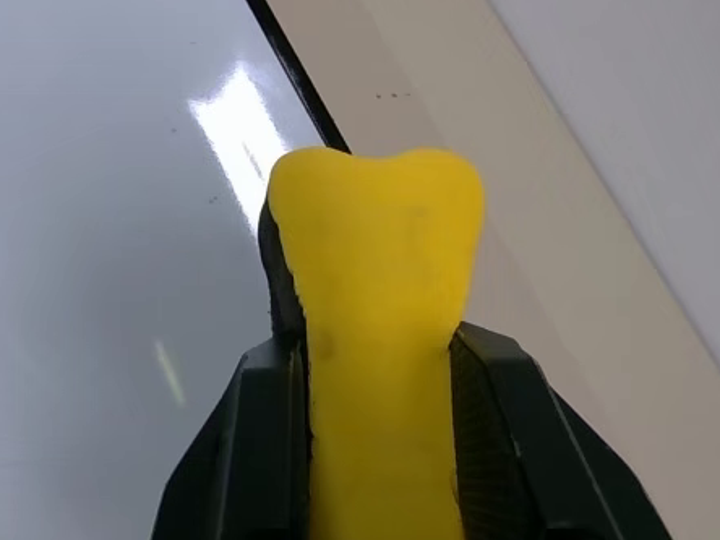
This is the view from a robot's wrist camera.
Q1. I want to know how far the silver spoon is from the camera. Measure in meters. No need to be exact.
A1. Silver spoon not found.

Q2. How far is the surface at 581,501 located from the surface at 224,407 (meters)? No need to be exact.
A2. 0.04

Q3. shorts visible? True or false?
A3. False.

Q4. Find an eraser and give the pixel.
A4. 383,378

